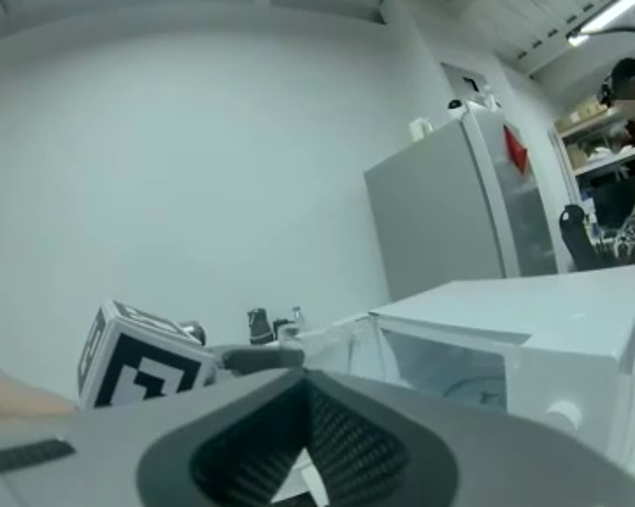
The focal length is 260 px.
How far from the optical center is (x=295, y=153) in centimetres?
113.2

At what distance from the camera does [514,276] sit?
662 mm

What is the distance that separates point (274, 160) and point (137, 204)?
59.1 centimetres

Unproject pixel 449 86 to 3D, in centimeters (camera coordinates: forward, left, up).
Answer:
(127.3, -77.3, 94.6)

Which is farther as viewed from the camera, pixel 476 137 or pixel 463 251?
pixel 463 251

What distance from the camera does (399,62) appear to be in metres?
1.464

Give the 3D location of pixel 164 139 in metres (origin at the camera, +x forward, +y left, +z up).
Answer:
(0.949, 0.641, 0.470)

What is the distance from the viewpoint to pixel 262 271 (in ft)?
3.355

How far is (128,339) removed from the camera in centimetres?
12.7

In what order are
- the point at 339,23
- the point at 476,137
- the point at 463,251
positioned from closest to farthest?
the point at 476,137
the point at 463,251
the point at 339,23

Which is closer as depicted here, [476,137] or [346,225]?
[476,137]

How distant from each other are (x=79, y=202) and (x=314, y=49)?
140.6 cm

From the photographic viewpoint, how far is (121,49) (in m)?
0.906

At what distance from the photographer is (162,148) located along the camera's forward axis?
0.943 m

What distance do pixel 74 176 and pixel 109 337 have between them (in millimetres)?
1158

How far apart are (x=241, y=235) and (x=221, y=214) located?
0.114 meters

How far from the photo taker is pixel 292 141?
1133 millimetres

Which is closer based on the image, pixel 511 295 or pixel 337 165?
pixel 511 295

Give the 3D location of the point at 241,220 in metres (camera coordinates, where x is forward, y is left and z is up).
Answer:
(1.019, 0.303, 0.131)

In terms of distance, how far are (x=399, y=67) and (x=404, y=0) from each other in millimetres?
539

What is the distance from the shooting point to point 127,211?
0.875 m

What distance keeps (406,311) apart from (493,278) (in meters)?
0.439

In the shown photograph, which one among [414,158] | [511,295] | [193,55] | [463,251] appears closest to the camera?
[511,295]
